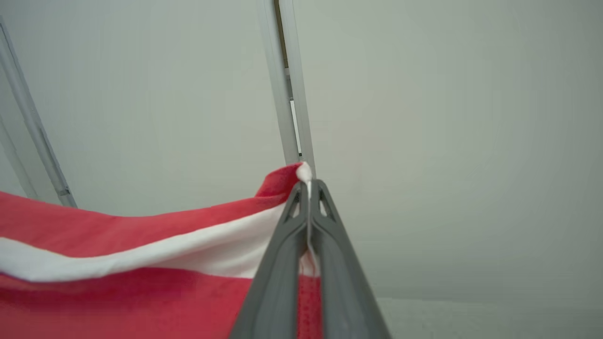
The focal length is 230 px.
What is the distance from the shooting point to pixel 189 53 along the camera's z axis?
2.012ft

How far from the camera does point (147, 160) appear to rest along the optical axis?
0.77 metres

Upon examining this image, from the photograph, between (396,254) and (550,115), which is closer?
(550,115)

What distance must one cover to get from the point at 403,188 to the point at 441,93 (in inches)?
8.79

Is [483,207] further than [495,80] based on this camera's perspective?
Yes

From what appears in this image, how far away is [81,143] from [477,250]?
130.1 cm

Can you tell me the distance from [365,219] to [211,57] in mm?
582

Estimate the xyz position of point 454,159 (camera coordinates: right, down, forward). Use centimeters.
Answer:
(33.9, -1.9, 51.5)

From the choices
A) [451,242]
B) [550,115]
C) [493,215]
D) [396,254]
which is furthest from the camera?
[396,254]

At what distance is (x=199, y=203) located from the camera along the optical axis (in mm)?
761

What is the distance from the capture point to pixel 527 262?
1.766 ft

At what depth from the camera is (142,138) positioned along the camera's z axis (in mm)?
744

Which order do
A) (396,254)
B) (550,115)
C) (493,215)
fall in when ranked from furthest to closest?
(396,254)
(493,215)
(550,115)

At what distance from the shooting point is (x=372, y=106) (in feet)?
1.73

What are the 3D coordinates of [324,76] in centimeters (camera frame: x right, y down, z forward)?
(5.3, -21.1, 53.6)

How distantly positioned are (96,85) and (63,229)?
0.83 meters

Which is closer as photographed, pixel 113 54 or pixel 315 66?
pixel 315 66

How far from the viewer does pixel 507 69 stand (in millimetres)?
441

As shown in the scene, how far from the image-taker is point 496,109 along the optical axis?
18.32 inches

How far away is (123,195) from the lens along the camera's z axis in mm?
848

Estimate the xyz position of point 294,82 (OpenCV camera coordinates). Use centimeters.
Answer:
(-1.8, -20.6, 56.0)

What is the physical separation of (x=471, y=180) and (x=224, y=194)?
0.65 m

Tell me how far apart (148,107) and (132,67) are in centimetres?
12.1
